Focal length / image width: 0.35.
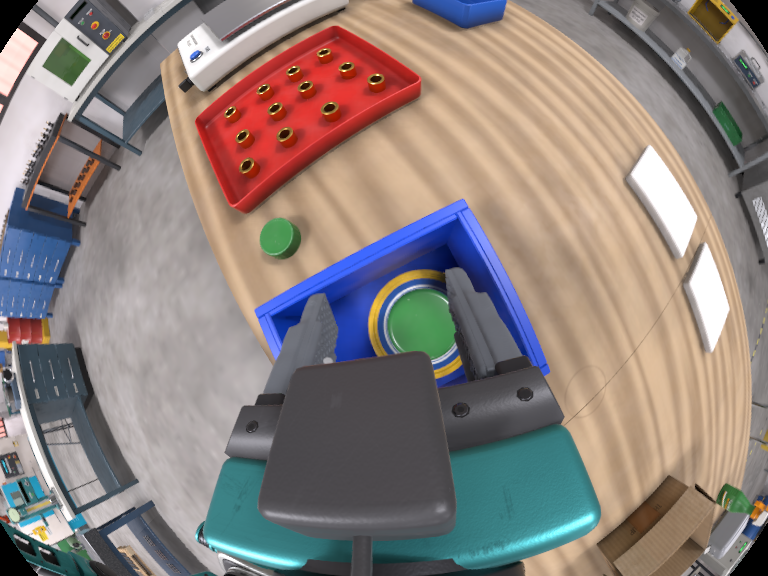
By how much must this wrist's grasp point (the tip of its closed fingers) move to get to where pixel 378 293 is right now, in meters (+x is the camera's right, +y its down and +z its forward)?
(-0.008, -0.002, 0.123)

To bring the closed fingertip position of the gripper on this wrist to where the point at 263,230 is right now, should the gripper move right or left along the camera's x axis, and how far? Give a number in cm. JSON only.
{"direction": "left", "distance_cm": 14.6}

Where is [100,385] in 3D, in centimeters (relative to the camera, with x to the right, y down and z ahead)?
(-255.0, 87.7, 135.3)

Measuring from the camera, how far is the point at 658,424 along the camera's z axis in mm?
230

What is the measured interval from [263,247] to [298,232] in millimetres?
45

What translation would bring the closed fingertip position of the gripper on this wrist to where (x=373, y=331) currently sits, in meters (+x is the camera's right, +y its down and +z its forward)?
(-0.014, 0.037, 0.120)

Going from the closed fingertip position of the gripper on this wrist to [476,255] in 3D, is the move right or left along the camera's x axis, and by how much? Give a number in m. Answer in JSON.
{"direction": "right", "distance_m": 0.072}

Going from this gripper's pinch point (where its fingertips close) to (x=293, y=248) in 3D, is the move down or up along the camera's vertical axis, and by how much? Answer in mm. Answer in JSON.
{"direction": "up", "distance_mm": 54}

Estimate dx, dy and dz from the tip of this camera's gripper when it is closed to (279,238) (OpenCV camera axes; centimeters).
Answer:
(-12.2, -6.5, 13.4)

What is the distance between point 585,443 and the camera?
24.9 centimetres

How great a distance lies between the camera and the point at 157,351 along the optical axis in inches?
50.19

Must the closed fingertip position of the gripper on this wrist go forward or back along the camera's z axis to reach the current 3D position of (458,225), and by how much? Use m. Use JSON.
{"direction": "forward", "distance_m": 0.056}

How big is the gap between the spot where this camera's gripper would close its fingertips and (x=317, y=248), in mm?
179

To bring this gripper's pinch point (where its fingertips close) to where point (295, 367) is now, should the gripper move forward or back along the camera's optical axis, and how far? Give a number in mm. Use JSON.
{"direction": "back", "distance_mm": 54}

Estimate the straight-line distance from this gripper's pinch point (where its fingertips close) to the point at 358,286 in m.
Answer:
0.125

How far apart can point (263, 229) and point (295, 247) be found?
4.6 cm

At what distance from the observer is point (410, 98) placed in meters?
0.303

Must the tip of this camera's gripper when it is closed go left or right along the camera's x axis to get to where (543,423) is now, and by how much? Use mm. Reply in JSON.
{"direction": "right", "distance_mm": 36}

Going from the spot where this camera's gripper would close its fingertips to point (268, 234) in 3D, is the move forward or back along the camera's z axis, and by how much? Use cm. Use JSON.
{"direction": "forward", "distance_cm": 13.6}

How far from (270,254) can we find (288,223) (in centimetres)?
4.1
